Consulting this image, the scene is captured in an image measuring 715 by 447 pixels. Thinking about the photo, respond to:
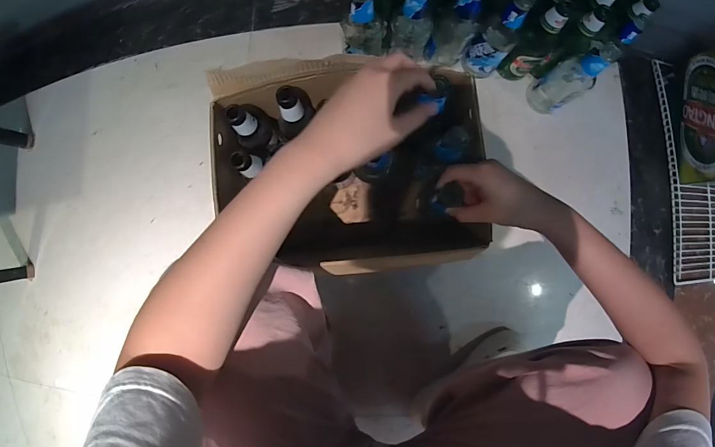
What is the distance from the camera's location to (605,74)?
2.346ft

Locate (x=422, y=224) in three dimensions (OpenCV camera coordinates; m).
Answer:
(0.111, 0.001, 0.668)

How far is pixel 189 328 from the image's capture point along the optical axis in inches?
10.27

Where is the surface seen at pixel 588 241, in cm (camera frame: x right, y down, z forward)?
(22.8, 1.3, 34.3)

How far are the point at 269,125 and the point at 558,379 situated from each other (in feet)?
1.68

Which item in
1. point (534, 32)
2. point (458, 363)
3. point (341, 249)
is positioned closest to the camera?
point (534, 32)

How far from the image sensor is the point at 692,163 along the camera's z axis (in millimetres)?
621

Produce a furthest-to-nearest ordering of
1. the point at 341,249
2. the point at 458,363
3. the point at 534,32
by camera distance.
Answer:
the point at 341,249 > the point at 458,363 > the point at 534,32

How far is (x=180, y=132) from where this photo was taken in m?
0.73

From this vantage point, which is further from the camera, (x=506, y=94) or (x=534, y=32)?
(x=506, y=94)

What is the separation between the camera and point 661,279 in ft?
2.32

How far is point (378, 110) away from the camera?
0.988 ft

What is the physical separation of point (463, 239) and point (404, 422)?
14.95 inches

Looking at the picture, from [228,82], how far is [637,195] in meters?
0.83

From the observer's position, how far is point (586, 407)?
272 millimetres

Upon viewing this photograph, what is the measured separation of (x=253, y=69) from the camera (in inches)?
18.13

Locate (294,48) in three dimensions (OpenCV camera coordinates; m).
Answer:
(-0.125, -0.349, 0.720)

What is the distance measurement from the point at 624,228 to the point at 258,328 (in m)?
0.76

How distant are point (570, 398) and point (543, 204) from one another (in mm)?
193

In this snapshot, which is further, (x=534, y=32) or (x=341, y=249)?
(x=341, y=249)

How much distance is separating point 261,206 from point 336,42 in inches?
21.63

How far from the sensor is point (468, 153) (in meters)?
0.47
